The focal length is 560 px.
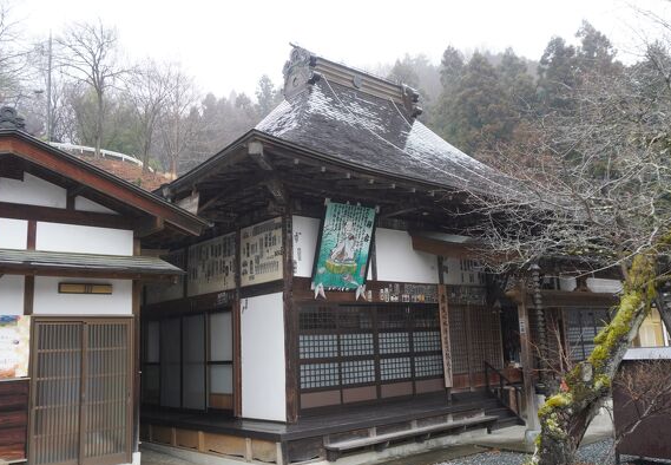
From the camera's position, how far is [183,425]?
10.6 meters

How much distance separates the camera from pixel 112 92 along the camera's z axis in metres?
35.1

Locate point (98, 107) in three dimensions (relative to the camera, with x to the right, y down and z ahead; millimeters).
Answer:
(-14135, -7415, 33204)

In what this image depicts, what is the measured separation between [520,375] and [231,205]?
7.65 meters

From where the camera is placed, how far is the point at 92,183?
7834 millimetres

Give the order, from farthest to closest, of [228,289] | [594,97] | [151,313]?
[151,313], [228,289], [594,97]

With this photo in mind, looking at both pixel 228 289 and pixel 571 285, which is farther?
pixel 571 285

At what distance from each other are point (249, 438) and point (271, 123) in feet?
23.9

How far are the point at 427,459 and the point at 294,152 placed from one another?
5591 millimetres

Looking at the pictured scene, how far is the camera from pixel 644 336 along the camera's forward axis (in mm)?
17385

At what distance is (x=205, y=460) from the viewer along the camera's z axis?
9843 mm

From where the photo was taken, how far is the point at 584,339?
1469 cm

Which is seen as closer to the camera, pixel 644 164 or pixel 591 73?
pixel 644 164

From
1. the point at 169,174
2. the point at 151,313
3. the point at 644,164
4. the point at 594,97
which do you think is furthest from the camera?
the point at 169,174

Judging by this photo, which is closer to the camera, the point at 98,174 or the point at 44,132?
the point at 98,174

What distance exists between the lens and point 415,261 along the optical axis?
11.1 meters

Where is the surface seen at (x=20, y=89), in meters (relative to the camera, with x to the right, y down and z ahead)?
(-20.81, -9.47, 36.82)

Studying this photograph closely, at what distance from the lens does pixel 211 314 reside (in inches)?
429

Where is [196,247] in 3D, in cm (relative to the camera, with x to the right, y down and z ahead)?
(-291, 31, 1163)

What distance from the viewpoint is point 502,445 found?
33.2 ft

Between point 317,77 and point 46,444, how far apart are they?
9.75 meters

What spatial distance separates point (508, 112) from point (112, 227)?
81.3 feet

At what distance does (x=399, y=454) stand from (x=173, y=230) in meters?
5.44
